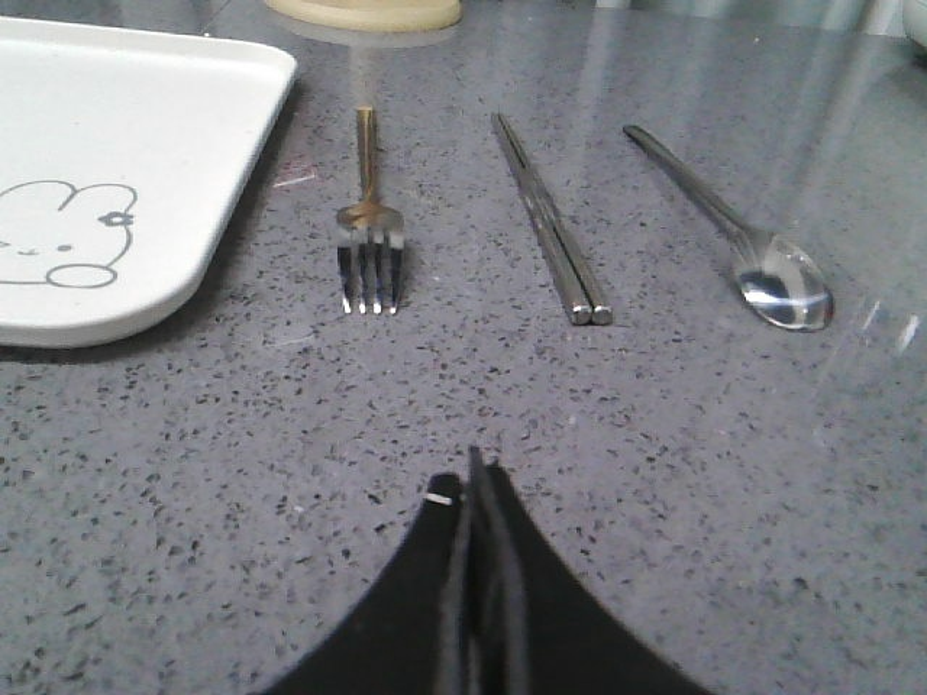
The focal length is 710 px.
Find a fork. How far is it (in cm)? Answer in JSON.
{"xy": [371, 225], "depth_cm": 24.1}
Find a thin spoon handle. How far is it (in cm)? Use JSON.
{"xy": [652, 145], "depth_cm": 36.6}
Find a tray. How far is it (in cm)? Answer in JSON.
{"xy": [133, 133], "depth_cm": 31.7}
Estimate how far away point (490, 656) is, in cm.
8.2
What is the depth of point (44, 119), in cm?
32.0
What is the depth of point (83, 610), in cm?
14.2
